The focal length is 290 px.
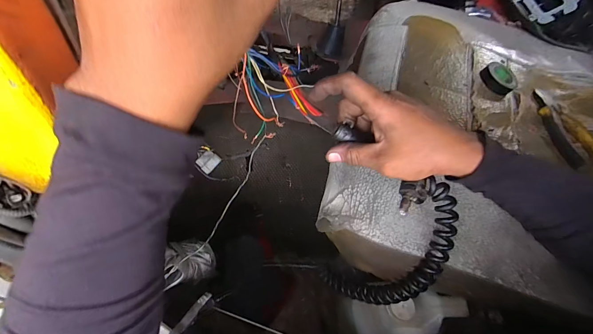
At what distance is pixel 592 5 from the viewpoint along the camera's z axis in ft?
1.752

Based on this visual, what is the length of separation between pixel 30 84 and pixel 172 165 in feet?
0.311

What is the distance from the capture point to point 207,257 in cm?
50.4

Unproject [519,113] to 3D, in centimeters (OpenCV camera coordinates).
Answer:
(33.6, -8.1, 44.4)

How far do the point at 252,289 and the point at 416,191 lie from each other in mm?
428

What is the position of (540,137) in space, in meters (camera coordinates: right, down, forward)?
(0.358, -0.043, 0.432)

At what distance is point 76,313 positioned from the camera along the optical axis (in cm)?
13.8

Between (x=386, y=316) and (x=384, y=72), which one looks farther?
(x=384, y=72)

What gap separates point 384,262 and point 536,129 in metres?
0.321

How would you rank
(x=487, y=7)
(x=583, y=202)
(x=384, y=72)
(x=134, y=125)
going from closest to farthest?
(x=134, y=125) < (x=583, y=202) < (x=384, y=72) < (x=487, y=7)

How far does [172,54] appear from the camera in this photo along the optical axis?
0.112 metres

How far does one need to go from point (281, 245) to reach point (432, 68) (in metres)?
0.447

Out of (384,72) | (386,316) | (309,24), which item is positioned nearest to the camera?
(386,316)

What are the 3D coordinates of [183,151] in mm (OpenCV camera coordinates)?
(-52, -7, 136)

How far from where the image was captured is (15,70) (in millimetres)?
144

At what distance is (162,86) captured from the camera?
4.63 inches

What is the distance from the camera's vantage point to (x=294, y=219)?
0.682m

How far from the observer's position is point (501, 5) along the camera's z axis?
2.045 feet

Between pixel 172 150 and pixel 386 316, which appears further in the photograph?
pixel 386 316

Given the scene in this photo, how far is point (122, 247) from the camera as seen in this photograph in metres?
0.136

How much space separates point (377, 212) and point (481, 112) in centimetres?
22.7

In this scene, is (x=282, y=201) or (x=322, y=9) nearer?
(x=282, y=201)

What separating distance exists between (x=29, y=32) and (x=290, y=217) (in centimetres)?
58.2
